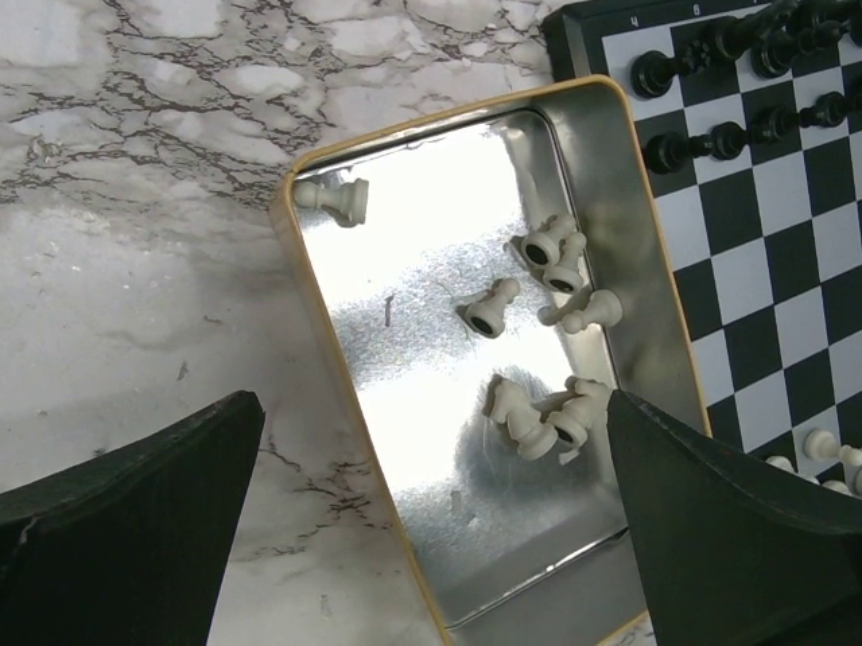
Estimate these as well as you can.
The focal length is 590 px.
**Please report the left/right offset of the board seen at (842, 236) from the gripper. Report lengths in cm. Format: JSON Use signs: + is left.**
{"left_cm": -19.2}

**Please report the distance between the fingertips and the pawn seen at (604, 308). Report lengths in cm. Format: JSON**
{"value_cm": 11.0}

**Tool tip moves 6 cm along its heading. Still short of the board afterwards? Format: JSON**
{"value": true}

